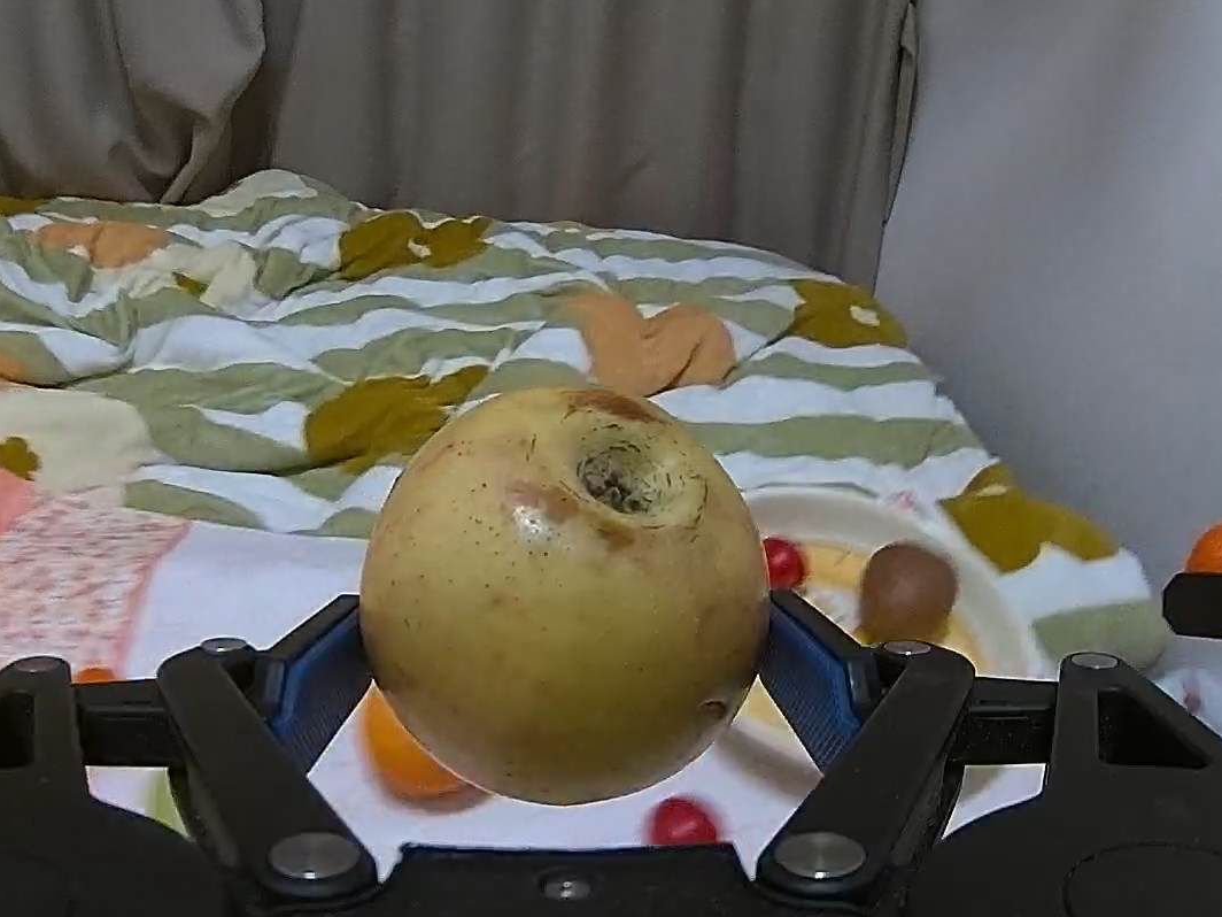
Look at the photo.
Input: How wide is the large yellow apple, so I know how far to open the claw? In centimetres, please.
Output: 6.4 cm
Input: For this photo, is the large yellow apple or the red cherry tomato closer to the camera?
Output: The large yellow apple
